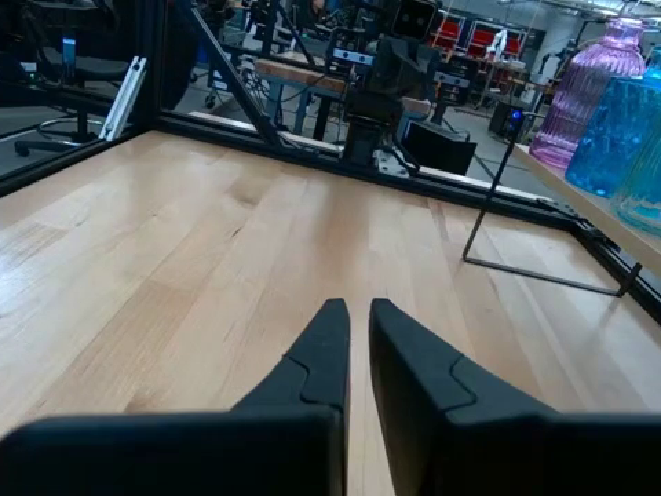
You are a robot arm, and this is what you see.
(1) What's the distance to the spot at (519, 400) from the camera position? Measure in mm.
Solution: I'd estimate 62 millimetres.
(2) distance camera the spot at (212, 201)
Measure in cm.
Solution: 53.7 centimetres or so.
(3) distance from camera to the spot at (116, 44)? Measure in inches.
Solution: I'd say 29.4 inches.
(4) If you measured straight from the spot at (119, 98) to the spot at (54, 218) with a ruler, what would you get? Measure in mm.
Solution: I'd say 321 millimetres.
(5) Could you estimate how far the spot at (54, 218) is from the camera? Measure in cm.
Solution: 41.8 centimetres, roughly.
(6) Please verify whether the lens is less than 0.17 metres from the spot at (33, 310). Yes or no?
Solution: No
